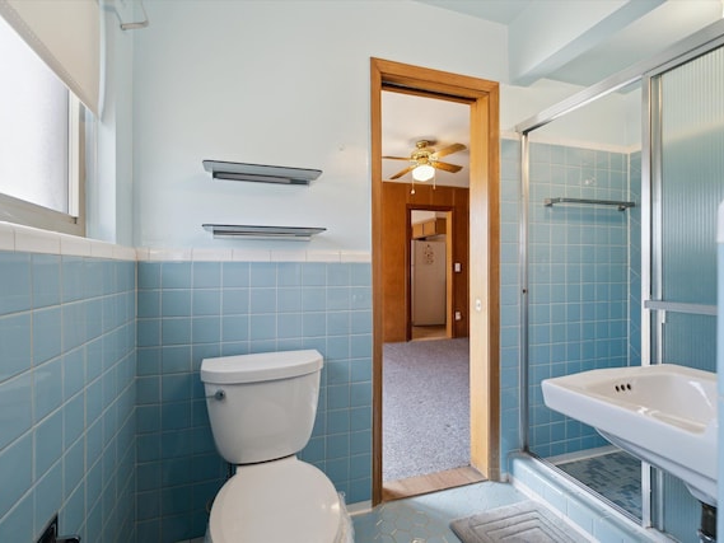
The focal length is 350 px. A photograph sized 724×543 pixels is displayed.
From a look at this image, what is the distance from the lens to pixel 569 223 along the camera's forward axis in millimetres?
2143

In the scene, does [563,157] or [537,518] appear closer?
[537,518]

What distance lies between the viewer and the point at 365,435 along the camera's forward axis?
5.49 feet

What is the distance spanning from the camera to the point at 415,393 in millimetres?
3280

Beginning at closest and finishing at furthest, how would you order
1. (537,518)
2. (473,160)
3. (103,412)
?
(103,412)
(537,518)
(473,160)

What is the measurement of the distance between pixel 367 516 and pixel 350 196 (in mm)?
1503

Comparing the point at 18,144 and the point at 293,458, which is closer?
the point at 18,144

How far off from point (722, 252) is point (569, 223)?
1.89m

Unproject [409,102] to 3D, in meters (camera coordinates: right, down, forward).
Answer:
(0.38, -1.38, 2.89)

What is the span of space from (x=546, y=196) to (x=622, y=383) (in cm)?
119

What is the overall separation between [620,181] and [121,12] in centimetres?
271

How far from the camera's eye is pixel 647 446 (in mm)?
864

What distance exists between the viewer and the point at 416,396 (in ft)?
10.6

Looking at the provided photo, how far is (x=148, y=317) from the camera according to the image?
4.49ft

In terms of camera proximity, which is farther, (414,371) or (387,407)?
(414,371)

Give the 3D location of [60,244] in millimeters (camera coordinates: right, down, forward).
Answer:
(-698, -61, 777)

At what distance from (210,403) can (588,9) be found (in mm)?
2252

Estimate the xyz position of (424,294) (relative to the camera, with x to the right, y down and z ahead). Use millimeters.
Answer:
(1194, 450, 6861)

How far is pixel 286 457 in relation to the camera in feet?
4.37

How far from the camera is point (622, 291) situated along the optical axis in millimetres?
2227

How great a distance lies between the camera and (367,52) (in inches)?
66.6

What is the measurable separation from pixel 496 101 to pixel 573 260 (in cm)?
103

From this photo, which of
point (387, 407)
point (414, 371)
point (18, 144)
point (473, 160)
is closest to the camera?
point (18, 144)
